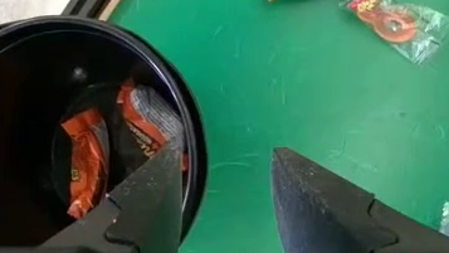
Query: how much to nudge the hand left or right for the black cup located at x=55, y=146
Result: 4.6 in left
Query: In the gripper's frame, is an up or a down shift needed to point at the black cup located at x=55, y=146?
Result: down
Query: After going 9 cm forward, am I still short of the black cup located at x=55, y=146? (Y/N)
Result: Y
